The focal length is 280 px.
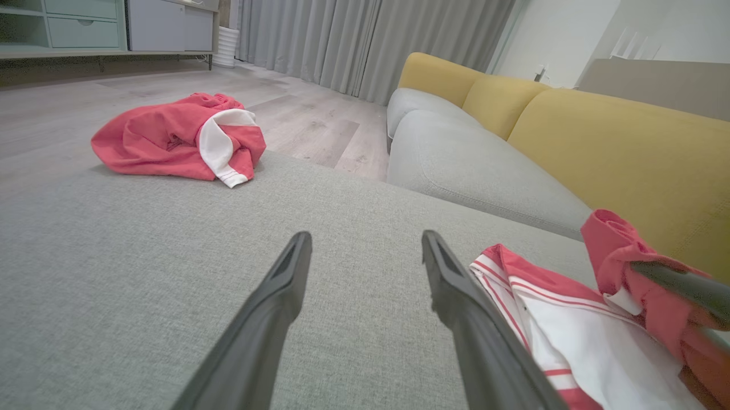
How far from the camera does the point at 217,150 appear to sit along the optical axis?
31.2cm

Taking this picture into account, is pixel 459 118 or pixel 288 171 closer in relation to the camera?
pixel 288 171

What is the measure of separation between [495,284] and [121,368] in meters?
0.280

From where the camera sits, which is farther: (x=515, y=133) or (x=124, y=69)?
(x=124, y=69)

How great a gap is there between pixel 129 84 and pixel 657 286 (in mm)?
2321

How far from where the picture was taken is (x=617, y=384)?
0.188 meters

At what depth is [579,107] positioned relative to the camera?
42.03 inches

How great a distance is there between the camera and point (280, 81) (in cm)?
291.9

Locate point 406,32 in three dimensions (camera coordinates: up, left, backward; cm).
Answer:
(210.9, -46.1, -311.7)

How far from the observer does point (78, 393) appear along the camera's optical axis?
12.8 centimetres

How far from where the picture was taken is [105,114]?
1.187 m

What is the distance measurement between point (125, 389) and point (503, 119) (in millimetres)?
1890

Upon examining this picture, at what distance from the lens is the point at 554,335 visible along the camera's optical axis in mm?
209

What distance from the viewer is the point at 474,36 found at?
121.48 inches

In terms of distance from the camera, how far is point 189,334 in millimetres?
166

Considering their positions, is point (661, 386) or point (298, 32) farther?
point (298, 32)

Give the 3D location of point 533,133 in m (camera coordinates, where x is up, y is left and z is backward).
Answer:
(0.404, -0.804, -1.319)

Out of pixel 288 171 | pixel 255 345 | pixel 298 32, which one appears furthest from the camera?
pixel 298 32

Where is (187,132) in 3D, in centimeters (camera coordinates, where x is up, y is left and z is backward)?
(9.6, 20.0, -30.8)

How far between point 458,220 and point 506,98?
168.8 centimetres

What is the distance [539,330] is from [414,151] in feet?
2.283

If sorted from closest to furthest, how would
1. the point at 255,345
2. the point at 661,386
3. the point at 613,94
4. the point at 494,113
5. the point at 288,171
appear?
1. the point at 255,345
2. the point at 661,386
3. the point at 288,171
4. the point at 613,94
5. the point at 494,113

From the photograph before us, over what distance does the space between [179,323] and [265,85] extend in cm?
289.4
